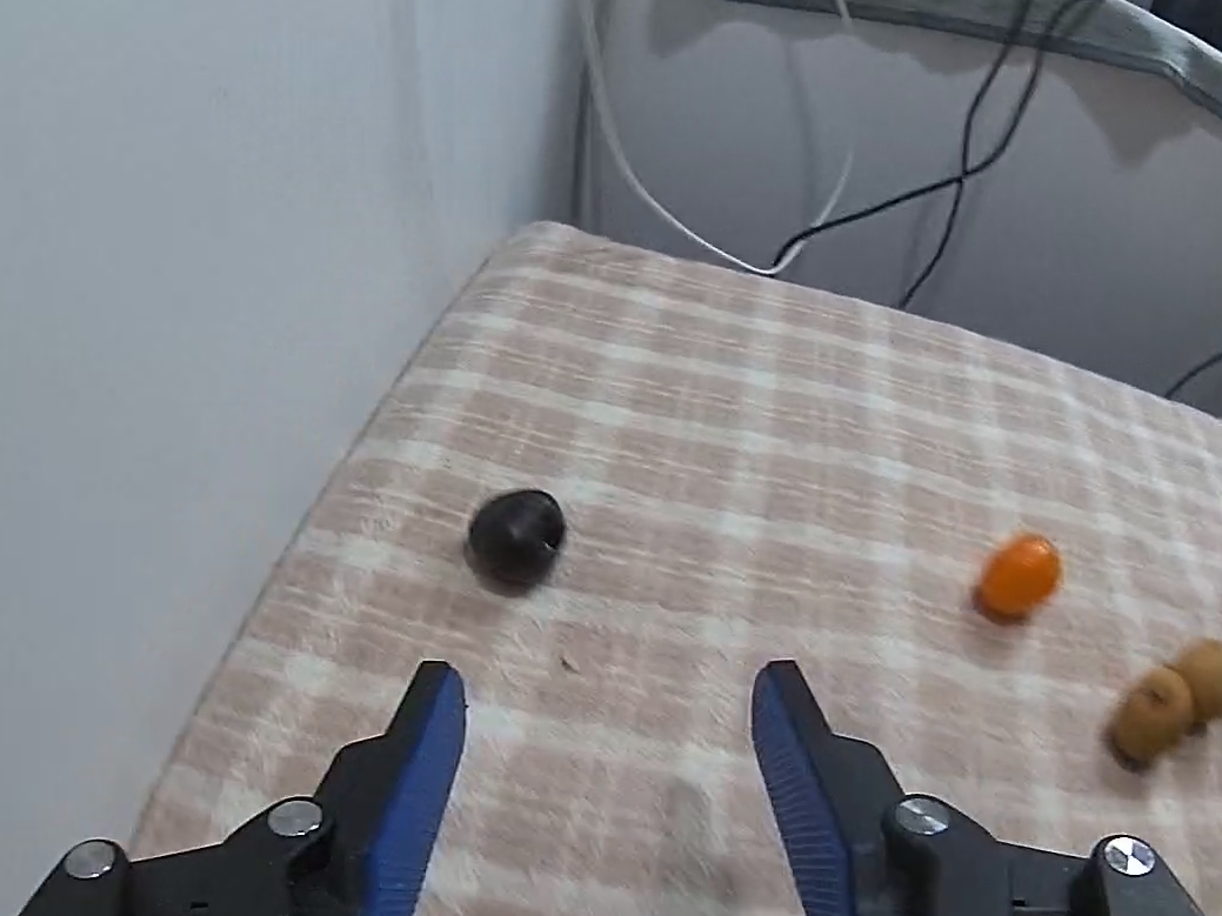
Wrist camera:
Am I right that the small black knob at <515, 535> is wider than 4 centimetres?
no
